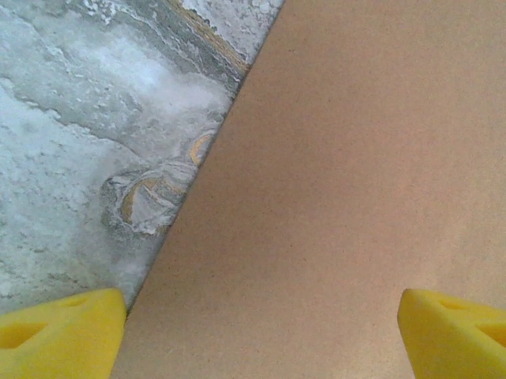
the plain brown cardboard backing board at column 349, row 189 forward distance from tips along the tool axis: 2.0 inches
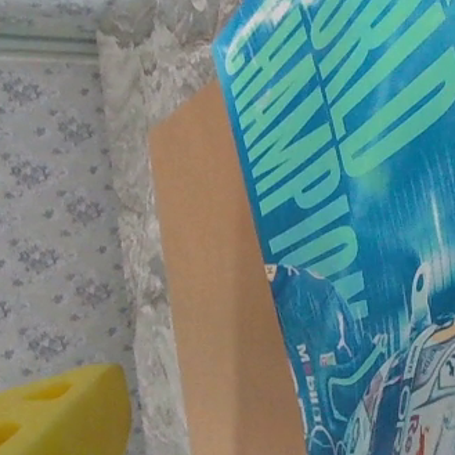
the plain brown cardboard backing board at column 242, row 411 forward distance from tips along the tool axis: 10.1 inches
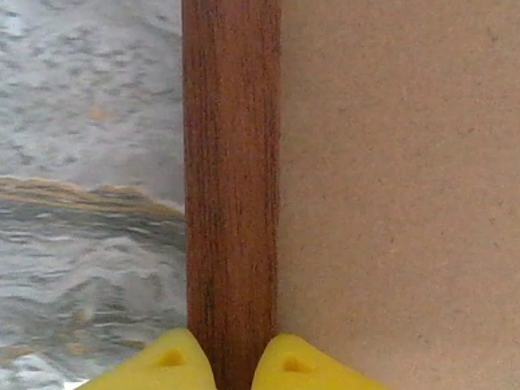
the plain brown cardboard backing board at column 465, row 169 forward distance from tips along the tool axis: 0.8 inches
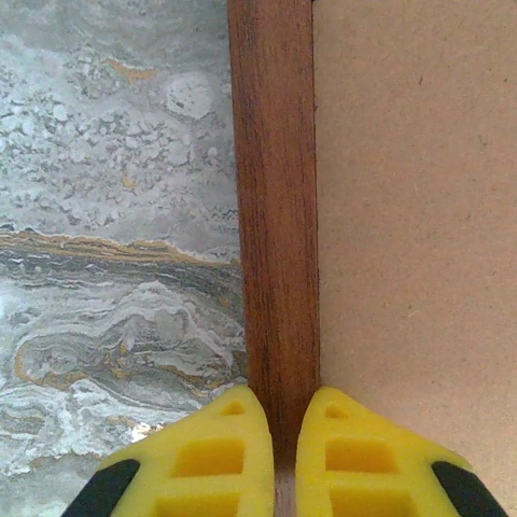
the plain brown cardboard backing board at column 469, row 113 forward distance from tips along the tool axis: 1.3 inches
